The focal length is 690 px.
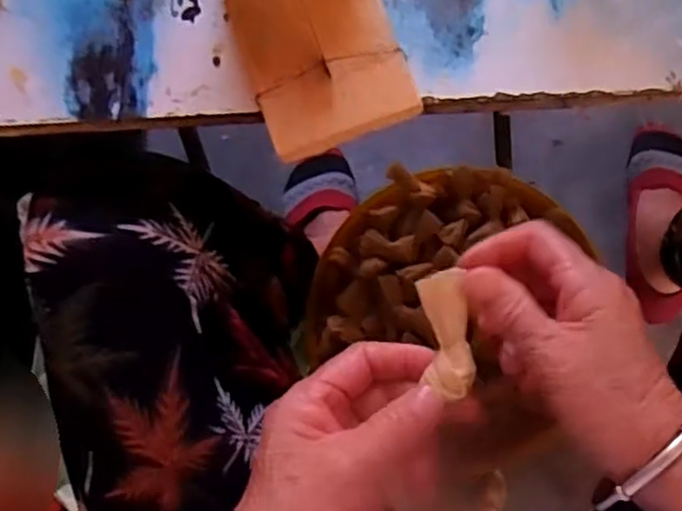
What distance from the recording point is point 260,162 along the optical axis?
0.86 m

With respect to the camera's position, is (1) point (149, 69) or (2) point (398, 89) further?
(1) point (149, 69)

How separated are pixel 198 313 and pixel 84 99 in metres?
0.12

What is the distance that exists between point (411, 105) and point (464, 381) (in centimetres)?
13.5

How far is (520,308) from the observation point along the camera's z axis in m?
0.29

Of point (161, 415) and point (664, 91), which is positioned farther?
point (161, 415)

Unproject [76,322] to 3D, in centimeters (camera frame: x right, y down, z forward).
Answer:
(-12.4, 3.4, 37.8)

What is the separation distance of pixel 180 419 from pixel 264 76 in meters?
0.18

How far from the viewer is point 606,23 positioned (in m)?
0.33

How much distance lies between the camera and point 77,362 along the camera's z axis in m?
0.37

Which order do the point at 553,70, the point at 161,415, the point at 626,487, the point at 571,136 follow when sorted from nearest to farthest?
the point at 626,487 < the point at 553,70 < the point at 161,415 < the point at 571,136

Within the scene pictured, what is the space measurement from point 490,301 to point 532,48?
13.8cm

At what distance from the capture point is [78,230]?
0.39m

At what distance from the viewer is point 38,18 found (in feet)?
1.29

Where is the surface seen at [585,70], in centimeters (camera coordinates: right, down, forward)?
(12.4, -9.4, 33.3)

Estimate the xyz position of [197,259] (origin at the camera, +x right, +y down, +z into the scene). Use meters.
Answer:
(-0.072, 0.003, 0.397)

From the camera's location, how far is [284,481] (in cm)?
28.3

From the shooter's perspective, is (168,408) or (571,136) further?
(571,136)

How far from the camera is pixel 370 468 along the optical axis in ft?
0.92

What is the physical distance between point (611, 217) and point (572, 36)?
0.50 m

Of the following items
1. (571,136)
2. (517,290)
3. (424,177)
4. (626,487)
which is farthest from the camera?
(571,136)

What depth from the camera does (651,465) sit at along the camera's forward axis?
0.26 meters

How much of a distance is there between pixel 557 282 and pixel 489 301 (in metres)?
0.03
